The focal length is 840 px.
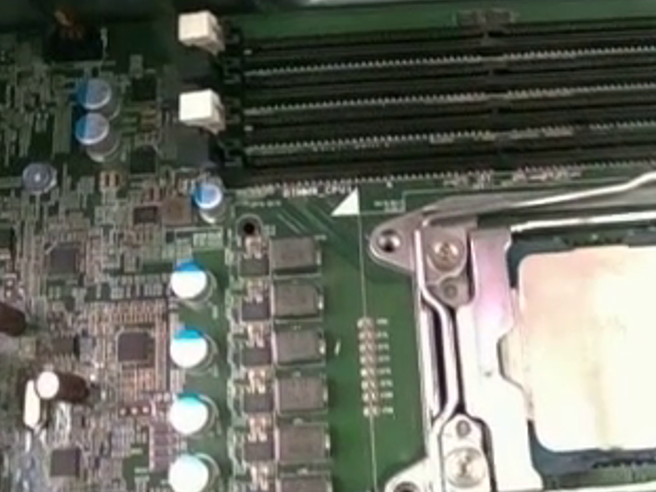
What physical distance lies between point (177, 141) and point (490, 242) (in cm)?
7.3

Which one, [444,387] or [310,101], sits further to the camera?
[310,101]

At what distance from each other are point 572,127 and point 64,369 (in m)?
0.130

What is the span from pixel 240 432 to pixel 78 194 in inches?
2.68

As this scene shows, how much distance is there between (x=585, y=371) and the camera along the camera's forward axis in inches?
6.92

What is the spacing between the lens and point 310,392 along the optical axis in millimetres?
179

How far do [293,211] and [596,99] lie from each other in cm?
7.8

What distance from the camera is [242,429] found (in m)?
0.185

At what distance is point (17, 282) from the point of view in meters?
0.197

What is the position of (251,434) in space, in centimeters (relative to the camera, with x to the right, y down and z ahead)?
(-1.6, 4.1, 18.4)

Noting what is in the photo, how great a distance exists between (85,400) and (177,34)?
9.1 cm

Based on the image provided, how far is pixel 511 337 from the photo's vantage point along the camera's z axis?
179mm

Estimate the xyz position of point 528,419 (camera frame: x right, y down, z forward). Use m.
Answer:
(0.043, 0.037, 0.175)

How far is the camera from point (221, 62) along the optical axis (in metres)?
0.194

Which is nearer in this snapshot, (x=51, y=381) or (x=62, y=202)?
(x=51, y=381)

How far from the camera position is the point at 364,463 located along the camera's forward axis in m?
0.181

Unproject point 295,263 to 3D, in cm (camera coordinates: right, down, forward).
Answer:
(-0.7, 0.4, 18.7)

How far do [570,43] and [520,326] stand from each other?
0.073 meters

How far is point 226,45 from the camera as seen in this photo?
7.63 inches

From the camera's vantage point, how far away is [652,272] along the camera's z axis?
0.589ft
